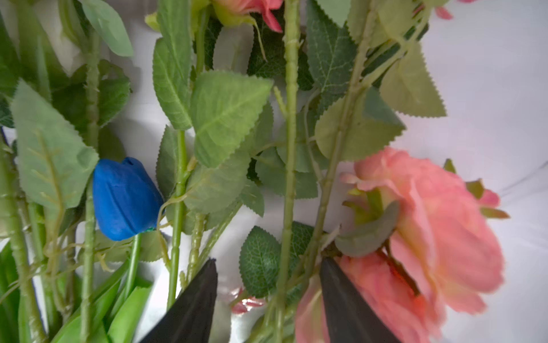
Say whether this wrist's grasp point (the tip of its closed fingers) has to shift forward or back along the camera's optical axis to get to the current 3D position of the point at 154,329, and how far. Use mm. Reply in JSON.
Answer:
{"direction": "back", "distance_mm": 37}

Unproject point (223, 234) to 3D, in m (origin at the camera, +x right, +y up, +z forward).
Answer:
(-0.030, -0.045, 0.131)

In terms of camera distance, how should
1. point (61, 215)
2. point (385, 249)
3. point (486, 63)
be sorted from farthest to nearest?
point (486, 63) > point (61, 215) > point (385, 249)

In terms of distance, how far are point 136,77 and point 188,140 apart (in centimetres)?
6.1

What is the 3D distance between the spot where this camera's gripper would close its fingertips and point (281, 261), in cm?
0.9

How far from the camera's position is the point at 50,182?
98 mm

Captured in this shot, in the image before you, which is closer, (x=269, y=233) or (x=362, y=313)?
(x=362, y=313)

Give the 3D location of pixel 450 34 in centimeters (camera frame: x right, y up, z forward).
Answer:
(12.2, 8.1, 12.7)

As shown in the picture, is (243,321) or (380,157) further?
(243,321)

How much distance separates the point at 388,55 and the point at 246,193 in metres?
0.10

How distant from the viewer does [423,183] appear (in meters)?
0.07

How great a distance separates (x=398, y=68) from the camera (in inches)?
3.52

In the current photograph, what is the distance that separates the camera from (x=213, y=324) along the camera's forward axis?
0.10 metres

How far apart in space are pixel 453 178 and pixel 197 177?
112mm

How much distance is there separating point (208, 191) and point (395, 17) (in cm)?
11.2

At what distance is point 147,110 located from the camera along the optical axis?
0.420ft

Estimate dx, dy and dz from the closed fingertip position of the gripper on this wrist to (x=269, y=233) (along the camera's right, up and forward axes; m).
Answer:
(0.001, 0.010, 0.026)

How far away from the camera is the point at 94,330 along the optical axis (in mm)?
115

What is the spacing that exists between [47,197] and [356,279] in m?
0.16

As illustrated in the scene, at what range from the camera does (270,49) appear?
11.0 cm

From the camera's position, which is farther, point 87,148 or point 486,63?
point 486,63

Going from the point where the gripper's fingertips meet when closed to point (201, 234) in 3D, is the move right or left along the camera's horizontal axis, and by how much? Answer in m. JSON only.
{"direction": "left", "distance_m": 0.041}

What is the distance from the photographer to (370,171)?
0.09m

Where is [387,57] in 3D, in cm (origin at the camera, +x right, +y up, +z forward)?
(5.6, 4.6, 8.9)

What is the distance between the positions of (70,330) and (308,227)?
0.15m

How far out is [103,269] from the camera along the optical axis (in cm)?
12.2

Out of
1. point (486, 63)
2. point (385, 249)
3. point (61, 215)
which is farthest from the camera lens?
point (486, 63)
